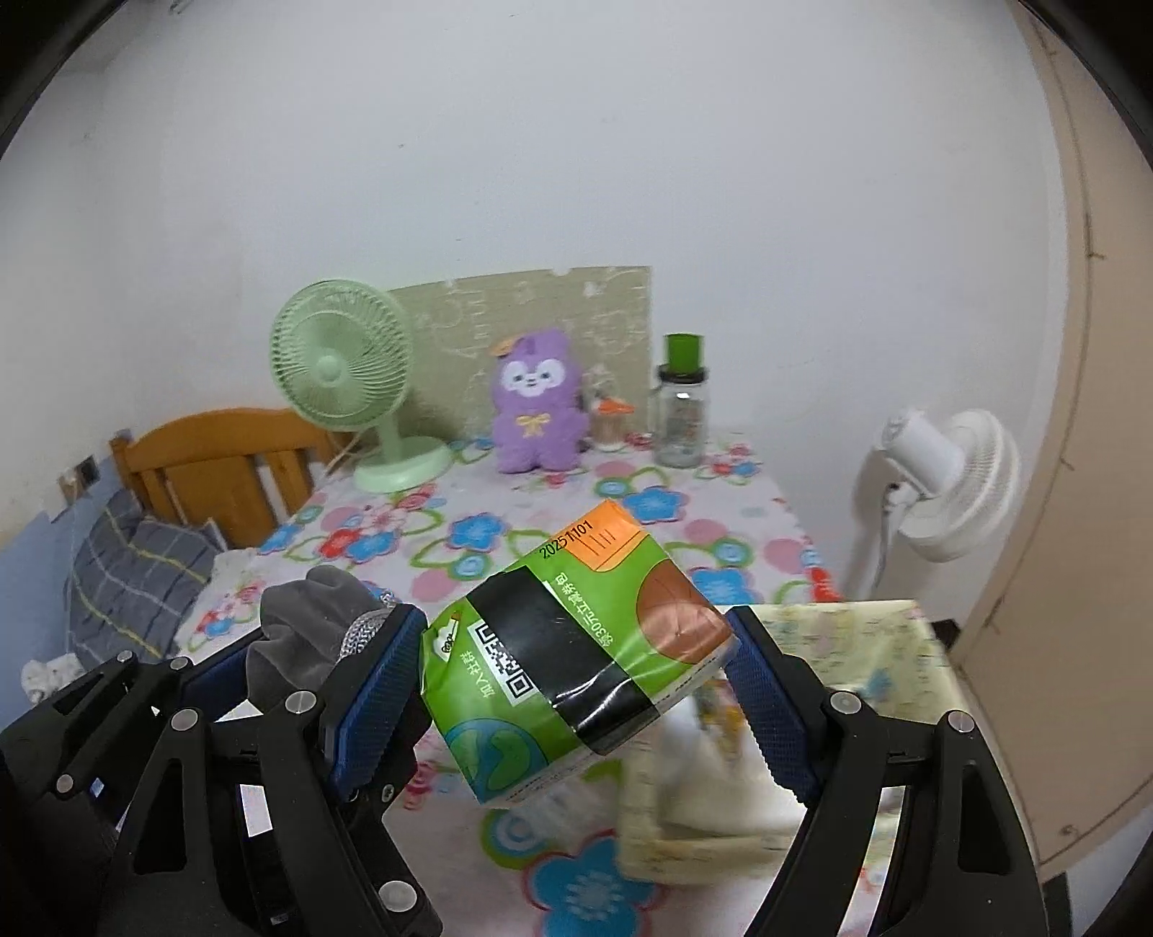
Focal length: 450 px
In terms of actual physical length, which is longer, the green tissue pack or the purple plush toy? The purple plush toy
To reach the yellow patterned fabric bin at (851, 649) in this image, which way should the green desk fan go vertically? Down
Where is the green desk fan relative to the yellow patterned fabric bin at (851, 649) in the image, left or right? Left
